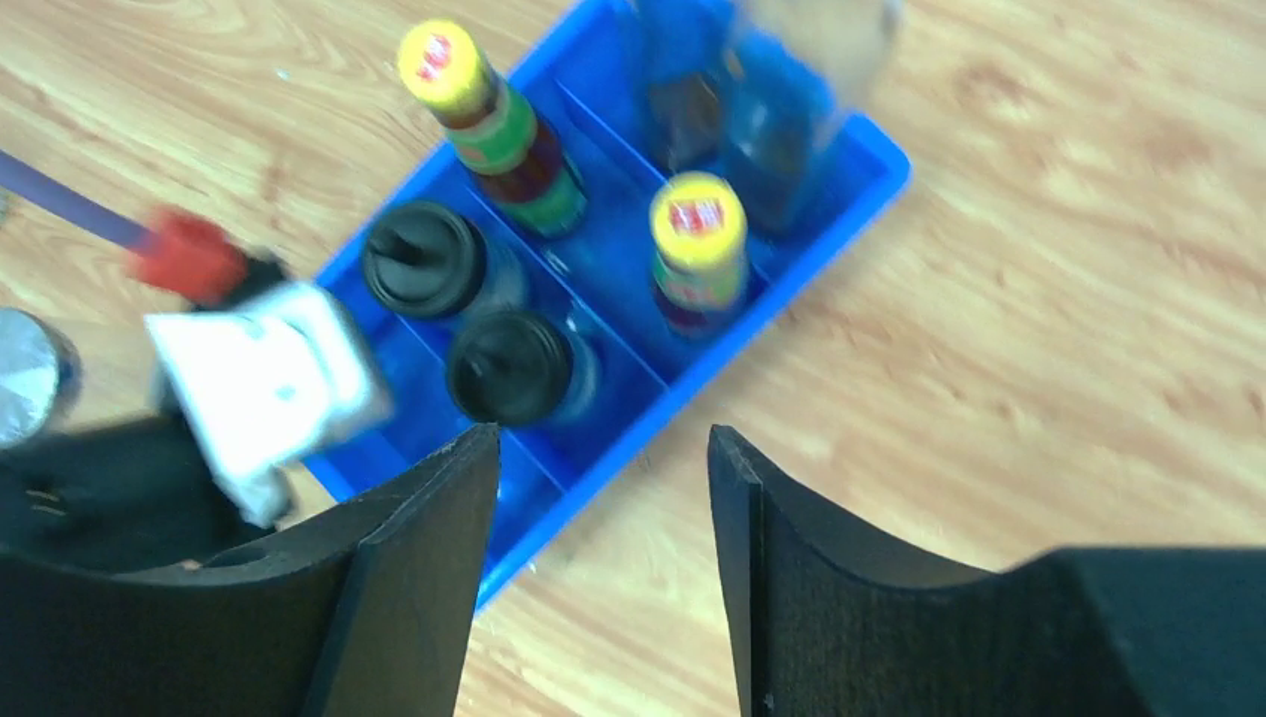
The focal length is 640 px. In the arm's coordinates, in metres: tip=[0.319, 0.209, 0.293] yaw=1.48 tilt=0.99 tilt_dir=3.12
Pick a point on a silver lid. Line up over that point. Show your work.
Silver lid: pixel (38, 354)
Spot straight below the gripper: (656, 434)
Offset right in the picture ≈ -0.291 m
Offset up in the picture ≈ 0.039 m
Picture right, in the arm's axes = (cos(yaw), sin(yaw)) = (cos(1.48), sin(1.48)) = (0.091, 0.996)
Picture up, in the arm's axes = (-sin(yaw), cos(yaw)) = (-0.996, 0.091)
Move = offset right · picture right + offset up · picture up = -0.291 · (0.091, 0.996) + 0.039 · (-0.996, 0.091) = (-0.065, -0.286) m
New position = tip + move = (0.319, 0.209) + (-0.065, -0.286) = (0.254, -0.077) m
Length of the move = √((-0.065)² + (-0.286)²) = 0.293 m
Lined up before the move (within 0.02 m)? 0.293 ≥ 0.02, so no
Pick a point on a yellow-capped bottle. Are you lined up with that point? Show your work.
Yellow-capped bottle: pixel (508, 145)
Spot straight below the gripper: (656, 434)
Offset right in the picture ≈ -0.062 m
Offset up in the picture ≈ 0.132 m
Picture right, in the arm's axes = (cos(yaw), sin(yaw)) = (cos(1.48), sin(1.48)) = (0.091, 0.996)
Picture up, in the arm's axes = (-sin(yaw), cos(yaw)) = (-0.996, 0.091)
Move = offset right · picture right + offset up · picture up = -0.062 · (0.091, 0.996) + 0.132 · (-0.996, 0.091) = (-0.137, -0.050) m
New position = tip + move = (0.319, 0.209) + (-0.137, -0.050) = (0.182, 0.159) m
Length of the move = √((-0.137)² + (-0.050)²) = 0.146 m
Lined up (within 0.02 m)? 0.146 ≥ 0.02, so no
